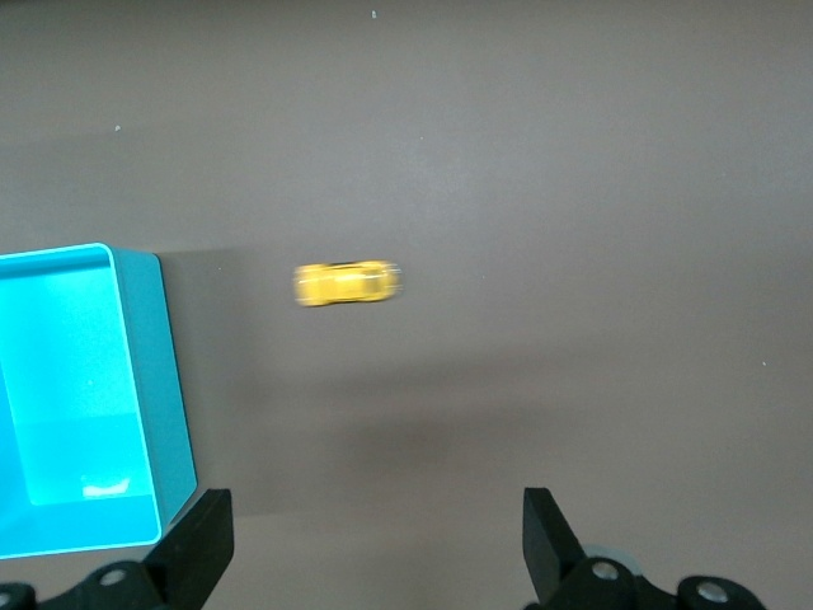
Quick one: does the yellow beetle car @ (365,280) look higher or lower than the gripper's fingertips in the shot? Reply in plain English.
In the shot, the yellow beetle car @ (365,280) appears higher than the gripper's fingertips.

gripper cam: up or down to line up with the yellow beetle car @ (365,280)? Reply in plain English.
Needs to go up.

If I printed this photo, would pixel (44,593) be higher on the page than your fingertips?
No.

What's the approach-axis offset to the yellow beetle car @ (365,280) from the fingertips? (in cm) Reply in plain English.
42.1 cm along the approach axis.

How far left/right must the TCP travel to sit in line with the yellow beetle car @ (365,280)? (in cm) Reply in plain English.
Looks like 4.3 cm to the left.

